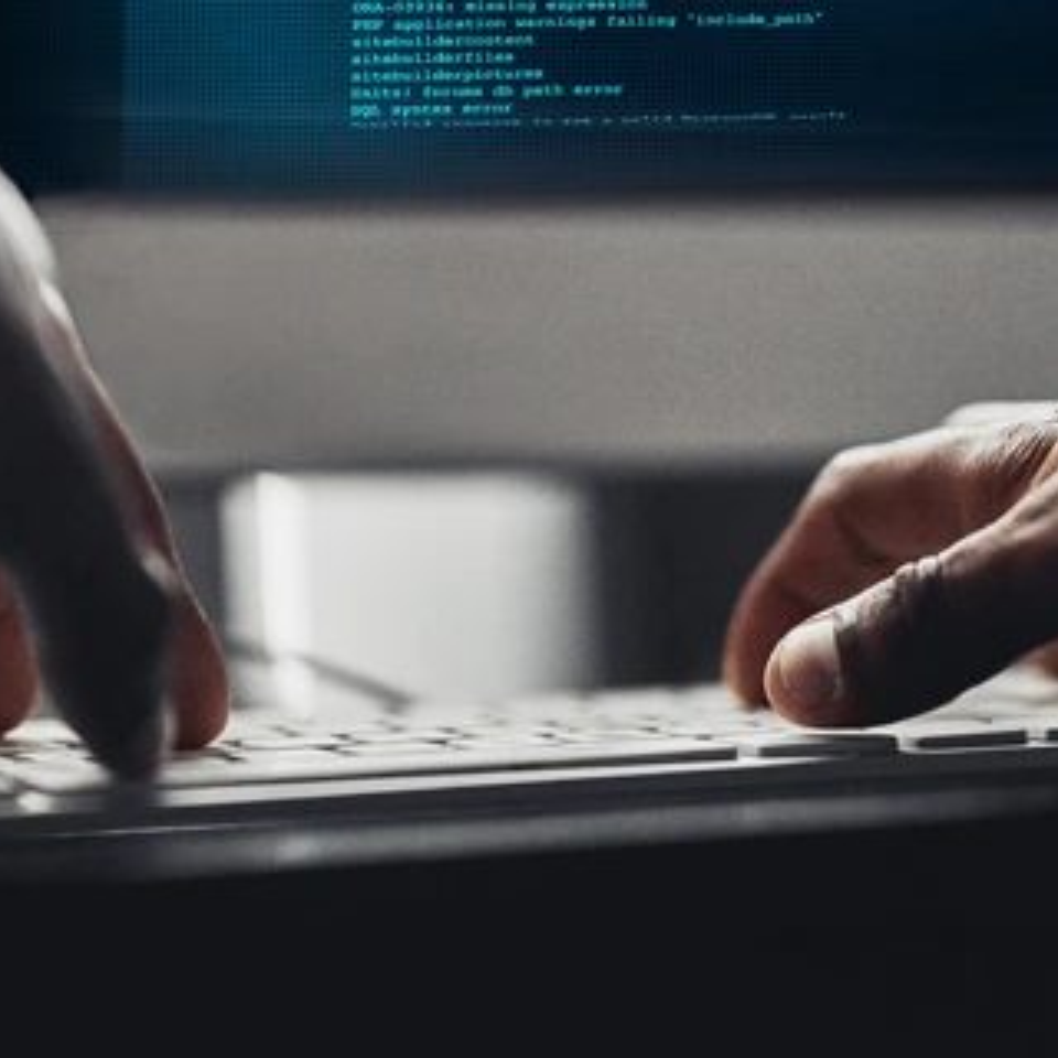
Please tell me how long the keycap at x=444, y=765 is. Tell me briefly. About 10.3cm.
